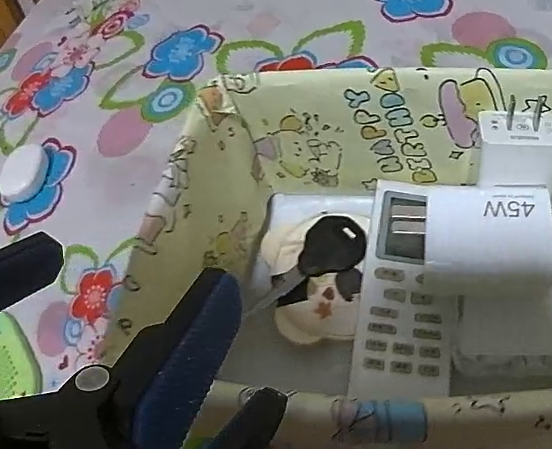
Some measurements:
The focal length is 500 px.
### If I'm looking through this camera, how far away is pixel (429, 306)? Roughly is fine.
0.22 m

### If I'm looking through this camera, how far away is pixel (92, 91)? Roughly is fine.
0.44 m

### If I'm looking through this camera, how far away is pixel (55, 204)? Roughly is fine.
0.37 m

